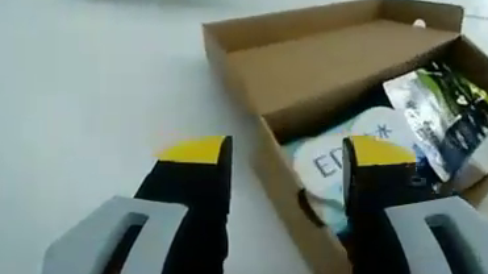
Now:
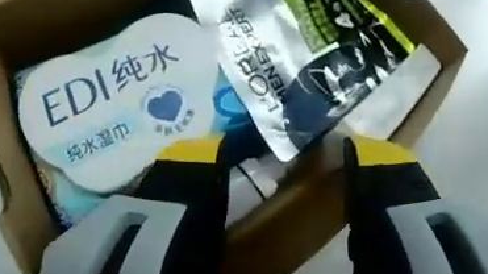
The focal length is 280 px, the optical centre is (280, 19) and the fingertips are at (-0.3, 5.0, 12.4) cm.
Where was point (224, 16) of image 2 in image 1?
[405, 105]
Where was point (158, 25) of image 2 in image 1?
[376, 113]
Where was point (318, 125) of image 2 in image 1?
[456, 163]
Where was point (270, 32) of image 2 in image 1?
[428, 112]
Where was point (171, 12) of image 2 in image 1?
[380, 105]
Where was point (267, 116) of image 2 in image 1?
[434, 159]
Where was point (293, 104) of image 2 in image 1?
[445, 153]
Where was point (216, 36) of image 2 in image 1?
[404, 117]
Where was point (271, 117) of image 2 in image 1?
[435, 160]
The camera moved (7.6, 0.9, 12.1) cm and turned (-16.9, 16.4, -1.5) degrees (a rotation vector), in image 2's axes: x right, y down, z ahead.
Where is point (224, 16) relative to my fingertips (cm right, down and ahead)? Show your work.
Match in image 1: (405, 105)
Lens distortion: too large to triangulate
Estimated depth ≈ 15.7 cm
Right of the camera = (x − centre x) × depth / focal length = (224 − 280) × 15.7 / 280 = -3.1 cm
Down from the camera = (y − centre y) × depth / focal length = (16 − 19) × 15.7 / 280 = -0.2 cm
From the fingertips = (right, down, depth) − fingertips = (-3.1, -0.2, 15.7) − (-0.3, 5.0, 12.4) = (-2.8, -5.2, 3.3) cm
Would closing now pinch that exact spot? no
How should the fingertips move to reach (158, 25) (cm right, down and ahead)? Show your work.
Match in image 1: (376, 113)
Lens distortion: too large to triangulate
Estimated depth ≈ 13.5 cm
Right of the camera ≈ -6.3 cm
Down from the camera ≈ 0.3 cm
From the fingertips = (right, down, depth) − fingertips = (-6.3, 0.3, 13.5) − (-0.3, 5.0, 12.4) = (-6.0, -4.7, 1.1) cm
Would closing now pinch that exact spot? no
